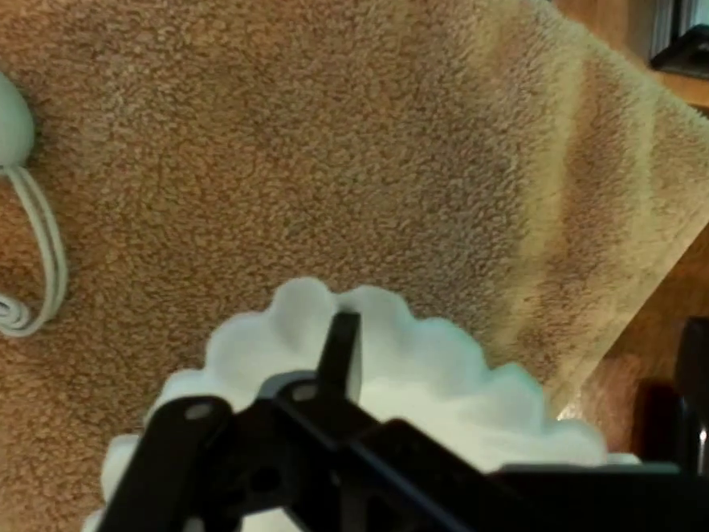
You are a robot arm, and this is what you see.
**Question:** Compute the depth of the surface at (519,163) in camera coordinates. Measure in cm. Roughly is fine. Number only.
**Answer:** 21

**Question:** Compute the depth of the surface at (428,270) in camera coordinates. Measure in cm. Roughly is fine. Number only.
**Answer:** 21

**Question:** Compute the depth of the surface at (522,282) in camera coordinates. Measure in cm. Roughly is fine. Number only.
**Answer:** 21

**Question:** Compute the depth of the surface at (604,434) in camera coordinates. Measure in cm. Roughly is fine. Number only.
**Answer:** 21

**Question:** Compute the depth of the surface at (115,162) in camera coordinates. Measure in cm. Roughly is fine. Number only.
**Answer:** 20

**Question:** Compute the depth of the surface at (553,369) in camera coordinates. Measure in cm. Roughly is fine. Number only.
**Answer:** 21

